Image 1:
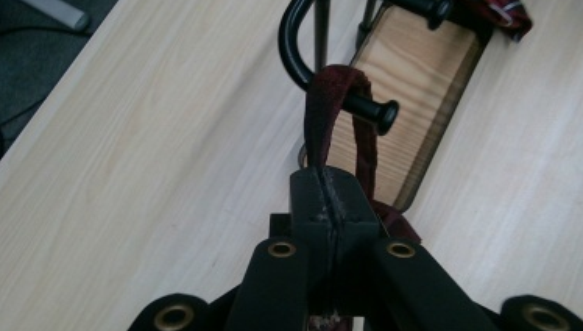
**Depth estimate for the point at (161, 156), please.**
328 mm

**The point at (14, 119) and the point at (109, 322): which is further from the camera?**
The point at (14, 119)

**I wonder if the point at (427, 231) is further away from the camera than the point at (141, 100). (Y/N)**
N

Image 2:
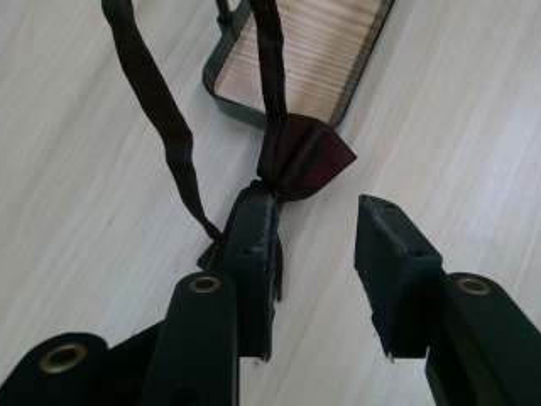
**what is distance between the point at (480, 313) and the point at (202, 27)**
285 mm

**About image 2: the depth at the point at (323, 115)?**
251 mm

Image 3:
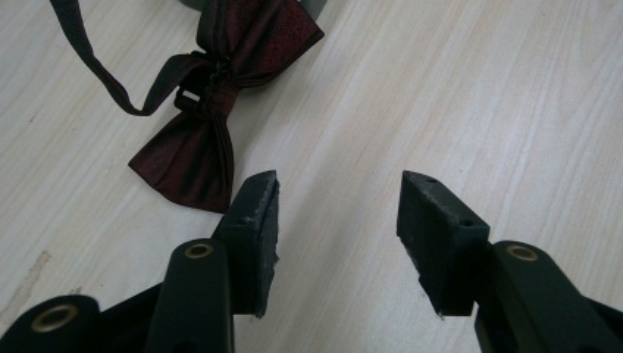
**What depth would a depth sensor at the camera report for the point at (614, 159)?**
175 mm

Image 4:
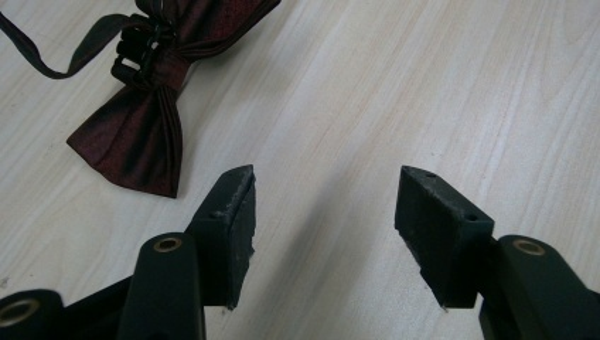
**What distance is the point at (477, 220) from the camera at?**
68 mm

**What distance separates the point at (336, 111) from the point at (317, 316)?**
99 mm

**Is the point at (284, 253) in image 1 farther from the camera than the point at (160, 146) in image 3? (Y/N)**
N

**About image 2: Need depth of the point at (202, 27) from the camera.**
284 mm

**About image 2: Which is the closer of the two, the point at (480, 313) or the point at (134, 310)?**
The point at (480, 313)

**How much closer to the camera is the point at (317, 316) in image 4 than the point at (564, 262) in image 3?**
27 mm

